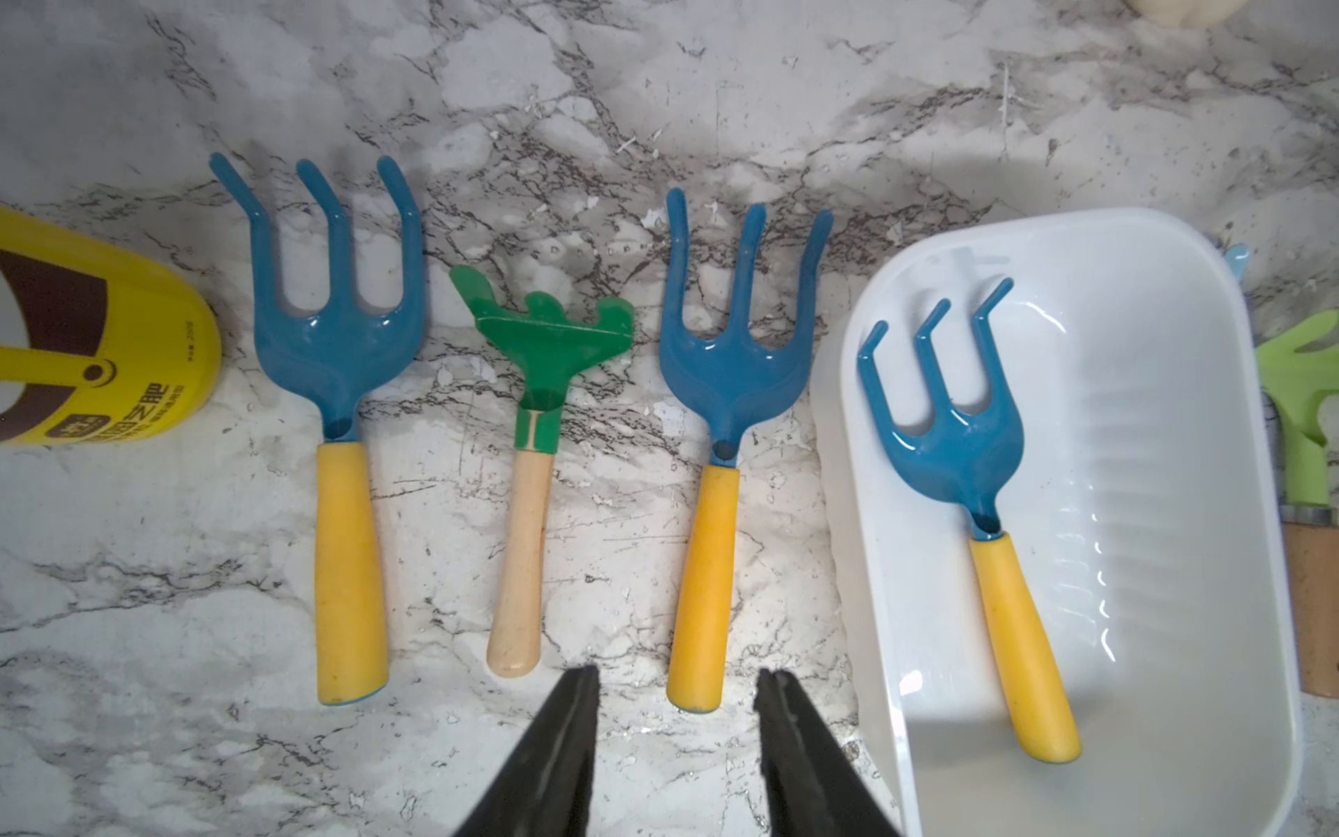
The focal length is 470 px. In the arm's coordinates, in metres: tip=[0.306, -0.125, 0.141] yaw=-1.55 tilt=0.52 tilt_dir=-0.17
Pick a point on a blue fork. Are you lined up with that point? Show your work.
Blue fork: pixel (337, 353)
Spot straight below the gripper: (645, 547)
Error right in the picture: about -0.136 m
Error up in the picture: about 0.085 m
Picture right, in the arm's axes = (cos(yaw), sin(yaw)) = (cos(-1.55), sin(-1.55)) = (0.021, -1.000)
Picture up, in the arm's axes = (-sin(yaw), cos(yaw)) = (1.000, 0.021)
Move = error right * picture right + error up * picture up = -0.136 * (0.021, -1.000) + 0.085 * (1.000, 0.021) = (0.082, 0.138) m
Goal = tip + move = (0.306, -0.125) + (0.082, 0.138) = (0.388, 0.013) m
Distance to move = sqrt(0.082^2 + 0.138^2) = 0.161 m
Lined up (within 0.02 m)? 0.161 >= 0.02, so no
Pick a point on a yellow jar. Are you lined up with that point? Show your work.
Yellow jar: pixel (137, 379)
Spot straight below the gripper: (645, 547)
Error right in the picture: about -0.187 m
Error up in the picture: about 0.070 m
Picture right, in the arm's axes = (cos(yaw), sin(yaw)) = (cos(-1.55), sin(-1.55)) = (0.021, -1.000)
Picture up, in the arm's axes = (-sin(yaw), cos(yaw)) = (1.000, 0.021)
Move = error right * picture right + error up * picture up = -0.187 * (0.021, -1.000) + 0.070 * (1.000, 0.021) = (0.066, 0.188) m
Goal = tip + move = (0.306, -0.125) + (0.066, 0.188) = (0.372, 0.063) m
Distance to move = sqrt(0.066^2 + 0.188^2) = 0.199 m
Lined up (within 0.02 m)? 0.199 >= 0.02, so no
